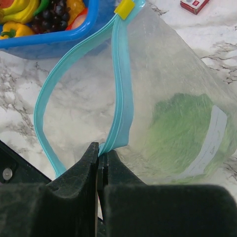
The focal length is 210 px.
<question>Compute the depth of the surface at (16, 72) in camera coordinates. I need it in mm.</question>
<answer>560 mm.</answer>
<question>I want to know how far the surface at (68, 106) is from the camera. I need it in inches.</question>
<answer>18.7 in.</answer>
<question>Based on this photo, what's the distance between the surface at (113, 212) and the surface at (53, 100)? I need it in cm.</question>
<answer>49.1 cm.</answer>
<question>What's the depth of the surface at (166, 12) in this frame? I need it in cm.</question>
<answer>43.0 cm.</answer>
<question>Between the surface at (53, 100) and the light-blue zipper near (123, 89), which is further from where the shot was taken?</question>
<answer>The surface at (53, 100).</answer>
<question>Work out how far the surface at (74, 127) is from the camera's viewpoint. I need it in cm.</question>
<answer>46.0 cm.</answer>
